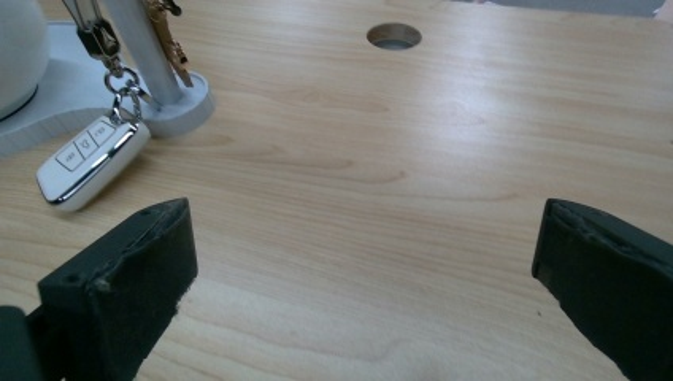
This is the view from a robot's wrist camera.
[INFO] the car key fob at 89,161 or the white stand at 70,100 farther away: white stand
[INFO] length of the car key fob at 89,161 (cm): 6.2
